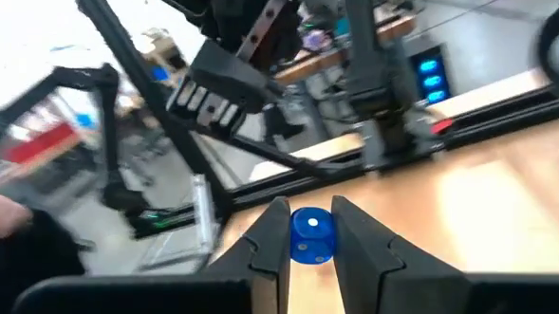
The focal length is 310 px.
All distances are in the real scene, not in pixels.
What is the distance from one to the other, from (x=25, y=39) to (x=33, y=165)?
125.3 cm

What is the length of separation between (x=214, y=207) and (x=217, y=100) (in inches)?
16.41

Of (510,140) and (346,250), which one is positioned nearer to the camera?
(346,250)

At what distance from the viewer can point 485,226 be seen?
0.342m

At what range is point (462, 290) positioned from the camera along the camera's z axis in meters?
0.039

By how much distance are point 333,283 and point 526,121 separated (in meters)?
0.366

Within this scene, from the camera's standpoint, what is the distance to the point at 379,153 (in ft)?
1.737

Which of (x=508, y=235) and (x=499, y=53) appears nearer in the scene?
(x=508, y=235)

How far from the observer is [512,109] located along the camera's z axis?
18.36 inches

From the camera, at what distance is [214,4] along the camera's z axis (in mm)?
214

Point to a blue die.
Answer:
(311, 238)

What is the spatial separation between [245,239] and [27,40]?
4084 mm

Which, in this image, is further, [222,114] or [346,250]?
[222,114]

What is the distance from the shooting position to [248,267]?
0.060m

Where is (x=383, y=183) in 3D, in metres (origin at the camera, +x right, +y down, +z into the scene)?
(0.167, 0.042, 0.491)

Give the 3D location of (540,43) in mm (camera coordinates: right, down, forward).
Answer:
(283, -123, 329)

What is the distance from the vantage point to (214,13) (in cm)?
21.6

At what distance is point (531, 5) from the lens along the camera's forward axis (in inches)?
111.57
